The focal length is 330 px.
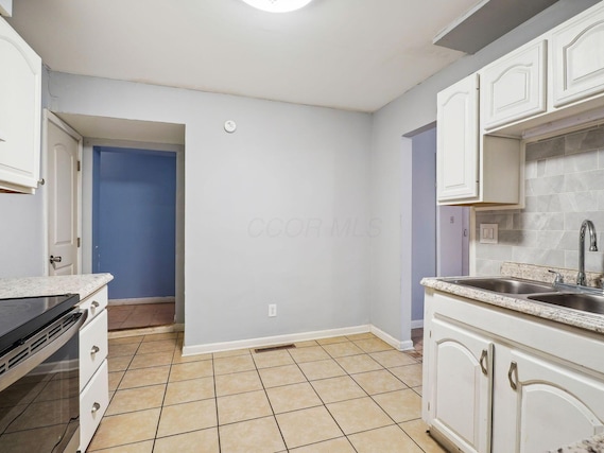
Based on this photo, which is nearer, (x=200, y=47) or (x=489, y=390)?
(x=489, y=390)

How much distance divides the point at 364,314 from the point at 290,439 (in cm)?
187

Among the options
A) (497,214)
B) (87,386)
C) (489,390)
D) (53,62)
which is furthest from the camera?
(53,62)

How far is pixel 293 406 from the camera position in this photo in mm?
2091

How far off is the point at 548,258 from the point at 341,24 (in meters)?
1.79

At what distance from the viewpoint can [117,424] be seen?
192cm

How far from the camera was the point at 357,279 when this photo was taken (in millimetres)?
3448

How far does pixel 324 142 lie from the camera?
331 cm

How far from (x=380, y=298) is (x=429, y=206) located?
120cm

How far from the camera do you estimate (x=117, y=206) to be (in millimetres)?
4761

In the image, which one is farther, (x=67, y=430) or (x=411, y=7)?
(x=411, y=7)

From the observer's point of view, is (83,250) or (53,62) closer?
(53,62)

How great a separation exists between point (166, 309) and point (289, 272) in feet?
7.22

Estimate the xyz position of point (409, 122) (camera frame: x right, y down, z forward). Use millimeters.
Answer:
(961, -929, 2881)

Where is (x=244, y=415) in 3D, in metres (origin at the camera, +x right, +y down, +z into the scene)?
(-0.35, 1.15, 2.01)

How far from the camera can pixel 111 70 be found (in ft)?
8.54

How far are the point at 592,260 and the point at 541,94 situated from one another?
81 cm

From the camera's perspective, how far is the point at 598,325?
987 millimetres

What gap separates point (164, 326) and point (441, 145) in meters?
3.23

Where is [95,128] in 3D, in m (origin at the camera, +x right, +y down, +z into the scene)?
(-1.93, -0.91, 3.13)

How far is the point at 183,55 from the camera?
2.36 metres

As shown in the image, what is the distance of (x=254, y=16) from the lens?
1900 mm

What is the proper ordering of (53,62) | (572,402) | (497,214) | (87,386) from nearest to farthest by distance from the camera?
(572,402)
(87,386)
(497,214)
(53,62)
